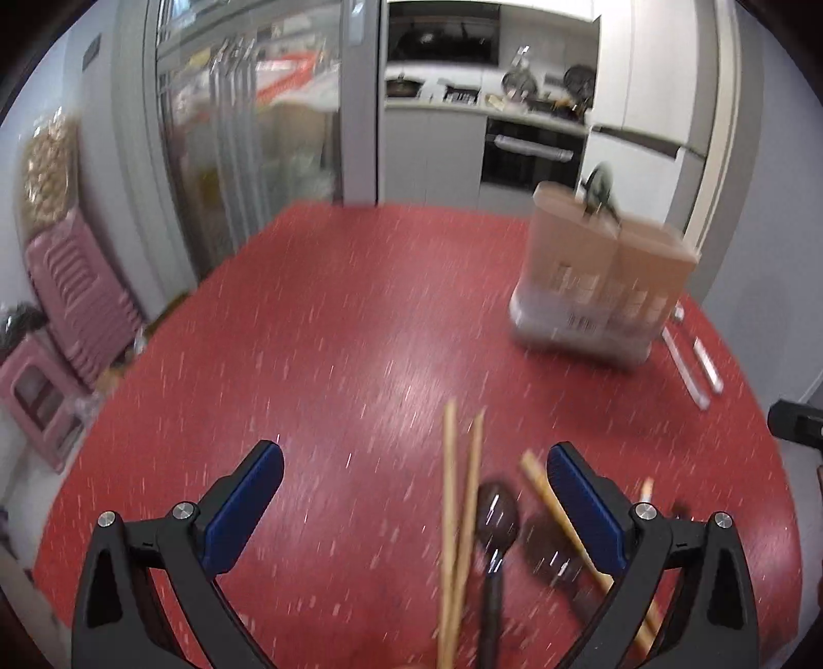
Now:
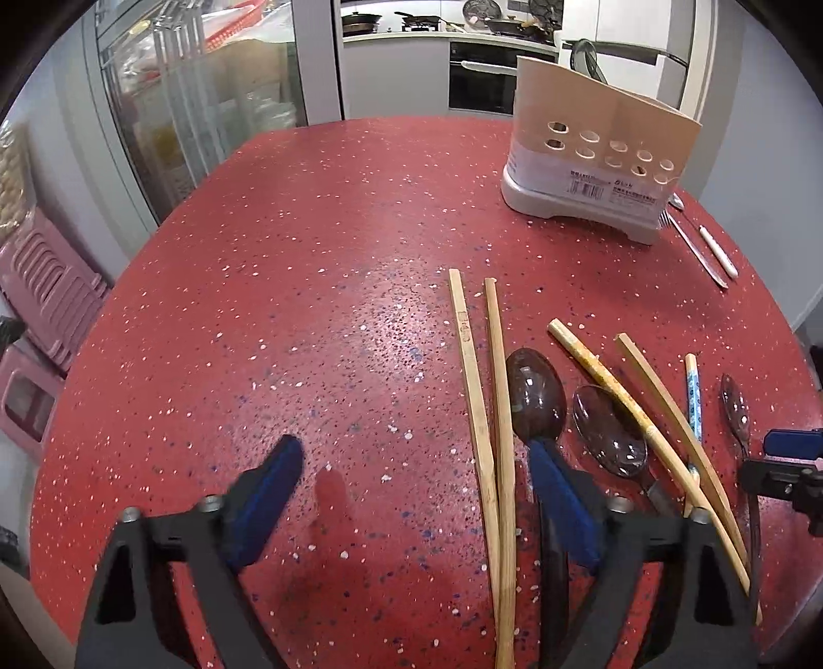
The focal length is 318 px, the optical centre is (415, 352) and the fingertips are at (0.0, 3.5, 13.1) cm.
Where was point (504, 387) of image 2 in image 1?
[472, 510]
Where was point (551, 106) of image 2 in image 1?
[558, 249]
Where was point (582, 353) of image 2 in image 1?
[542, 485]
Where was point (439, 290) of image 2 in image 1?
[435, 417]
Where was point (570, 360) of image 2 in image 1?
[530, 491]
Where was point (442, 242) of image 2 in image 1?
[445, 369]
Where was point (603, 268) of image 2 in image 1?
[584, 399]
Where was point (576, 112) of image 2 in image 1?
[579, 258]
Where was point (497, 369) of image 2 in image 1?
[469, 494]
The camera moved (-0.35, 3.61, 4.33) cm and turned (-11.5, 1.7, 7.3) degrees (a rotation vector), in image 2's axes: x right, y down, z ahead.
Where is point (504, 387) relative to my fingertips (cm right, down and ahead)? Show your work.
Same point in image 1: (472, 510)
Lens distortion: too large to triangulate
Depth by eye ≈ 14.0 cm
Right of the camera ≈ 4.1 cm
Down from the camera ≈ 1.6 cm
From the fingertips = (right, down, depth) - fingertips = (4.1, 1.6, 14.0) - (0.0, 3.5, 13.1) = (4.1, -1.9, 0.9) cm
Between the fingers? maybe
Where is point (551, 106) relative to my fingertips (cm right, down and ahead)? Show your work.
Same point in image 1: (558, 249)
Lens distortion: too large to triangulate
Depth by eye ≈ 15.6 cm
Right of the camera ≈ 9.4 cm
Down from the camera ≈ -17.0 cm
From the fingertips = (right, down, depth) - fingertips = (9.4, -17.0, 15.6) - (0.0, 3.5, 13.1) = (9.4, -20.5, 2.5) cm
Between the fingers? no
